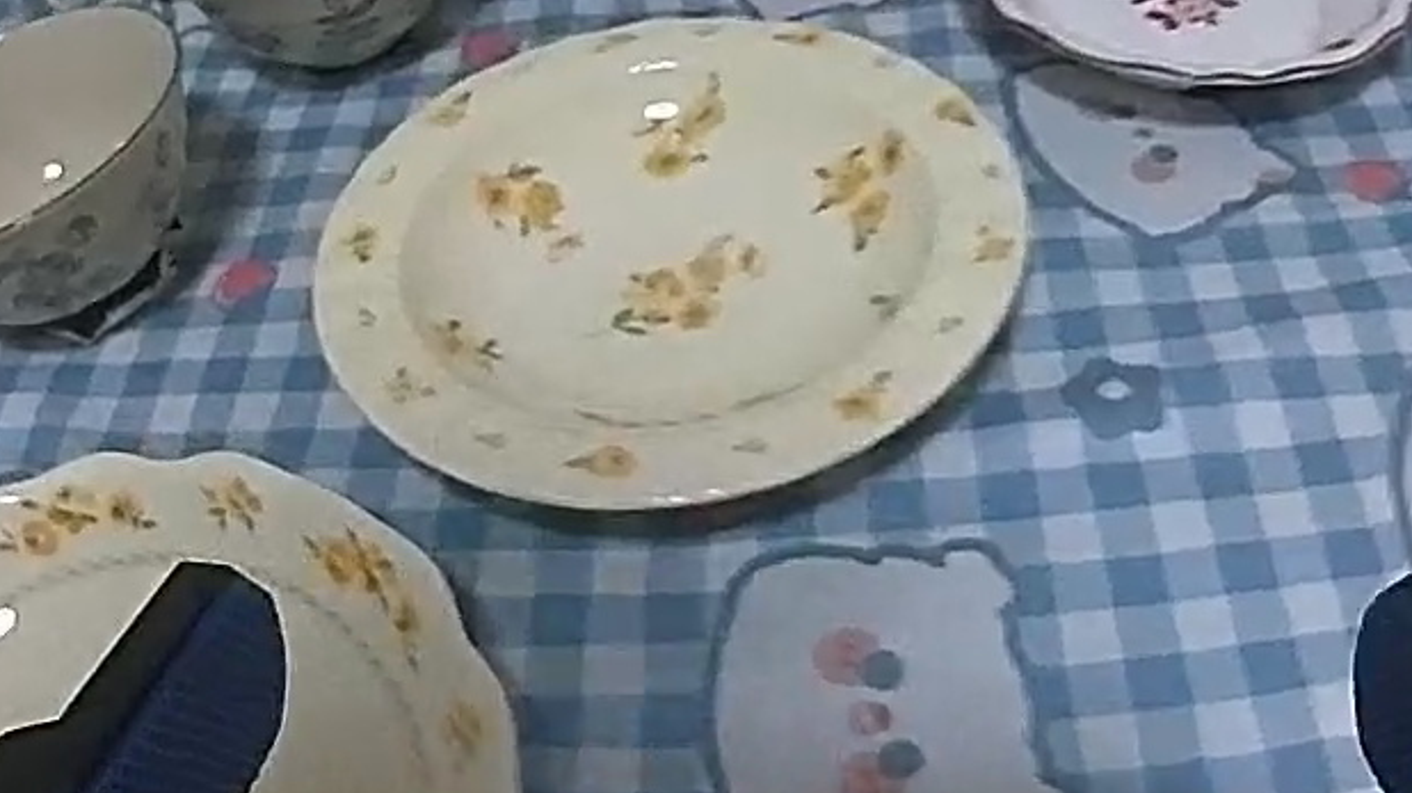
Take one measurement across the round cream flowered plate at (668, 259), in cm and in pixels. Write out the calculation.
Physical size ~ 20.4 cm
Edges: (321, 265), (1022, 265)
Size in the image = 1022 - 321 = 701 px
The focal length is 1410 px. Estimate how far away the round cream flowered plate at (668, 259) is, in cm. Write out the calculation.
Depth = focal length * physical size / size in the image = 1410 * 20.4 / 701 = 41.0 cm
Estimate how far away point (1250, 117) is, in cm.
48.2
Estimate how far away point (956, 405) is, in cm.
39.0
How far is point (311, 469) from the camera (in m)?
0.38
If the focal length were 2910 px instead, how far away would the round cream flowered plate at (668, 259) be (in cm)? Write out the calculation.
Depth = focal length * physical size / size in the image = 2910 * 20.4 / 701 = 84.7 cm
